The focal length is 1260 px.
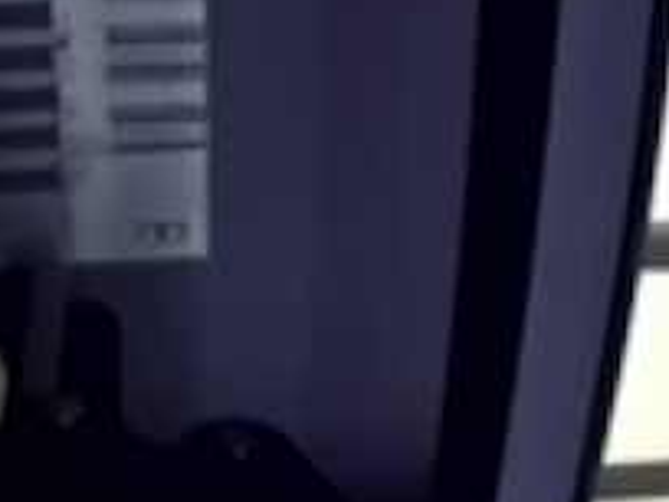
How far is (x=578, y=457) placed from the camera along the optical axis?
18.6 cm

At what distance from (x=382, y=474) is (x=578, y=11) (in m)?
0.091

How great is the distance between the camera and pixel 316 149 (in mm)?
178

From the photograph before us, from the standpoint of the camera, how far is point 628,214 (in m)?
0.166

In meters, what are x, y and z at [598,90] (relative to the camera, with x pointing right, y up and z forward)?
(0.034, 0.020, 0.157)

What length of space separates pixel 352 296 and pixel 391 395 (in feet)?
0.066

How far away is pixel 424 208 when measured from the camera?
0.609 feet

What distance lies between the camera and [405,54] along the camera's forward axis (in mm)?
173

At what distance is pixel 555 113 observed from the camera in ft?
0.516

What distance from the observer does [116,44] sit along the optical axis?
0.165 m

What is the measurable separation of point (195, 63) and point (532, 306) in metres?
0.057

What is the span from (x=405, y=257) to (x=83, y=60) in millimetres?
57

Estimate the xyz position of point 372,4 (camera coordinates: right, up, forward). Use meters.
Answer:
(0.005, 0.033, 0.169)

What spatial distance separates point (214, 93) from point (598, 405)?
71 millimetres

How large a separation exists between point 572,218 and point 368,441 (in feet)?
0.193

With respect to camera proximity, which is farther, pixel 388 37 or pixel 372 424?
pixel 372 424

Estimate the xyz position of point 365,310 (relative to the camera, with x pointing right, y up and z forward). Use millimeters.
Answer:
(5, -9, 192)

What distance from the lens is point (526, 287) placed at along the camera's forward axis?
171 mm

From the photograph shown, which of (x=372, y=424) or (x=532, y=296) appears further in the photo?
(x=372, y=424)

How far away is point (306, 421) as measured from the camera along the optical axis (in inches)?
7.90
